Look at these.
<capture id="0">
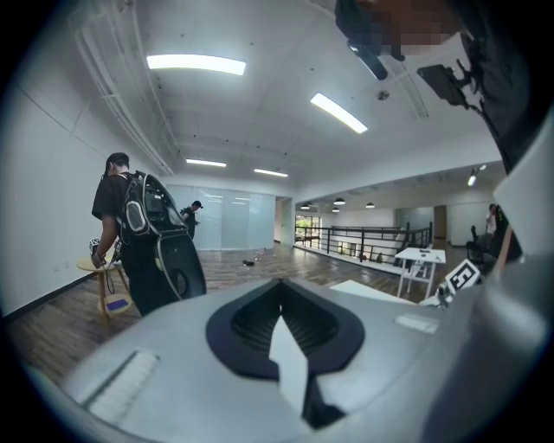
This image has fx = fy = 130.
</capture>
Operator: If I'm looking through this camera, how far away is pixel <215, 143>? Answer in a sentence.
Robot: The depth at pixel <215, 143> is 11.4ft.
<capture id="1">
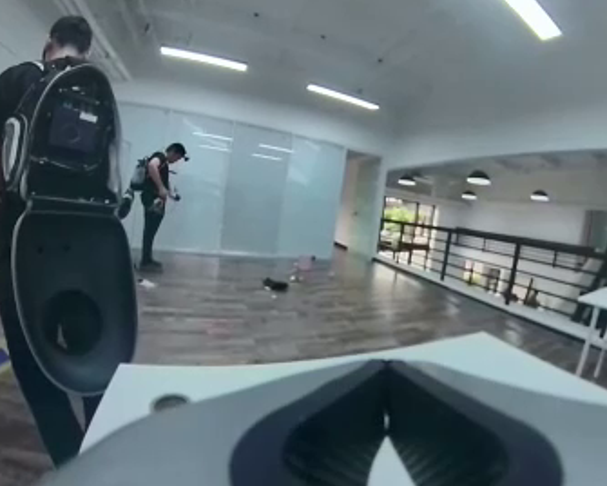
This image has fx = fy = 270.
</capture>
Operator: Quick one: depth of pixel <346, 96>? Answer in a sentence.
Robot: Seen from the camera, pixel <346, 96> lies at a depth of 12.2ft.
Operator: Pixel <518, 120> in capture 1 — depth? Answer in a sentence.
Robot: Seen from the camera, pixel <518, 120> in capture 1 lies at a depth of 8.4ft.
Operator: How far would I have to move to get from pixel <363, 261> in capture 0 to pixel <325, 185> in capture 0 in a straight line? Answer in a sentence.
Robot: distance from pixel <363, 261> in capture 0 to pixel <325, 185> in capture 0 is roughly 8.6ft
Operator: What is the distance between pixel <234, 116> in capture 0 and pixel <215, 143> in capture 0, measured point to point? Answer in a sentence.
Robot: Measured in 3D, the distance from pixel <234, 116> in capture 0 to pixel <215, 143> in capture 0 is 4.0ft.
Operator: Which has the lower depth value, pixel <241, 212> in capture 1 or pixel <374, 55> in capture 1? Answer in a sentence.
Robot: Between pixel <241, 212> in capture 1 and pixel <374, 55> in capture 1, the one that comes first in depth is pixel <374, 55> in capture 1.
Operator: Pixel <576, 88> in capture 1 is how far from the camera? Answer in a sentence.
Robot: The image puts pixel <576, 88> in capture 1 at a depth of 5.9ft.
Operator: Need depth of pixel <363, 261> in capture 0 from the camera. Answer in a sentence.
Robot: The camera is separated from pixel <363, 261> in capture 0 by 9.7ft.
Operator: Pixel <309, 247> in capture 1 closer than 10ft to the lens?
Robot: Nope
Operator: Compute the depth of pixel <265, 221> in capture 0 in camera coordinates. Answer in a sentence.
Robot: Looking through the camera, pixel <265, 221> in capture 0 is about 16.6ft away.
